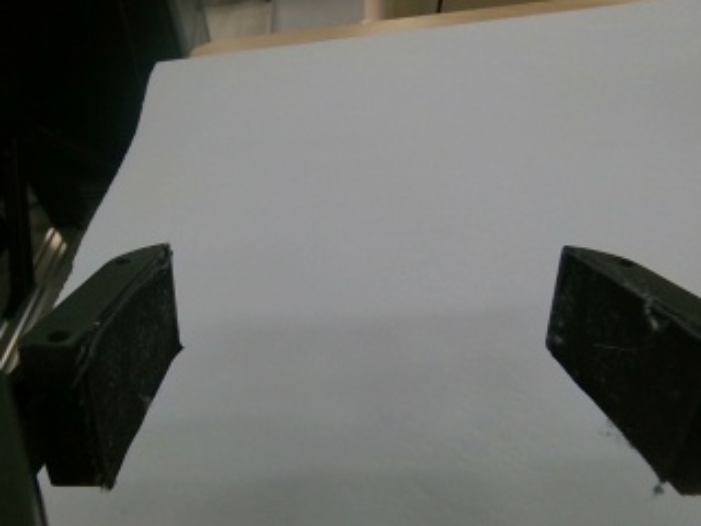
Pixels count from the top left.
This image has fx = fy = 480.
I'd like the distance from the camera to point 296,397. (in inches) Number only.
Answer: 6
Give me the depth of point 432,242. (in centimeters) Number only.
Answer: 19
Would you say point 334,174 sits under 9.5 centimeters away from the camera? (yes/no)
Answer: No.
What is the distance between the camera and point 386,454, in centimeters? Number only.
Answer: 13
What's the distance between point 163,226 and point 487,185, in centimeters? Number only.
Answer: 14
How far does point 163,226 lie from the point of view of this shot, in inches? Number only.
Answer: 8
